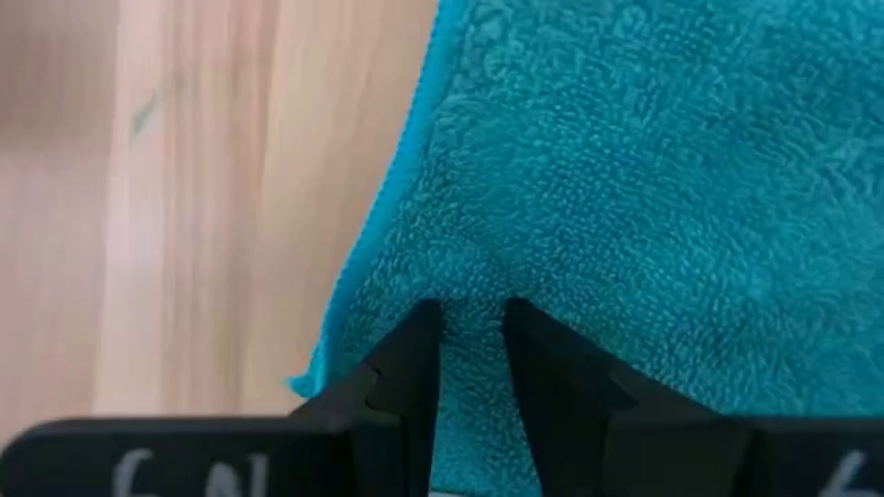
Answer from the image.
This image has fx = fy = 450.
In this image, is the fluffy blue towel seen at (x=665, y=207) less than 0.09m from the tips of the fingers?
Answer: Yes.
